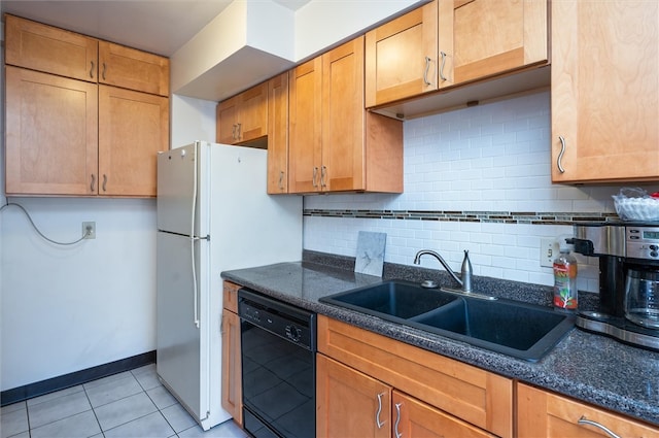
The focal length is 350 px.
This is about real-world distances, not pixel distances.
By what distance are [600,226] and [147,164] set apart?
8.59 ft

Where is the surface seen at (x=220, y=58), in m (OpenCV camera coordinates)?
(-0.63, -0.94, 2.01)

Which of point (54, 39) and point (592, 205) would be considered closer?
point (592, 205)

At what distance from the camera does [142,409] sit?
2.17 metres

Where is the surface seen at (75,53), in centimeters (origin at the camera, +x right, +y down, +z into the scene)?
(-163, -107, 222)

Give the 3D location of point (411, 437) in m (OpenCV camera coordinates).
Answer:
(0.26, 0.70, 1.11)

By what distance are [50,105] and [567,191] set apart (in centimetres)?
284

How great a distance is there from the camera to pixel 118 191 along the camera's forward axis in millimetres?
2377

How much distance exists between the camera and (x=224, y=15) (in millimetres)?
1986

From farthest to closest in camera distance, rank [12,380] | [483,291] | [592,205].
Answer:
[12,380]
[483,291]
[592,205]

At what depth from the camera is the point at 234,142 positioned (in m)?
2.56

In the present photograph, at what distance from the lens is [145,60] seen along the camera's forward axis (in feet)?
8.18

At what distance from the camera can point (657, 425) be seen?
2.29 feet

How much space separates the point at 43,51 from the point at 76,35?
22 centimetres

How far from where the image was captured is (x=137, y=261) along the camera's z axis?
8.85 feet

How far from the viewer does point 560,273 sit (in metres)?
1.29

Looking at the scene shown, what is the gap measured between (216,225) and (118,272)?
1.21 meters

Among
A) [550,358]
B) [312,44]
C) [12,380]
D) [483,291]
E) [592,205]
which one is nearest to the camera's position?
[550,358]

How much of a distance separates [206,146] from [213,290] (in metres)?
0.81

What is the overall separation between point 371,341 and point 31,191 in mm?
2188

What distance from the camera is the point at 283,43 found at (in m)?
1.95

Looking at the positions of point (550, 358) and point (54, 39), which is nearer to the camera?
point (550, 358)

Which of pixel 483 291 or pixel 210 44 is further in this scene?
pixel 210 44
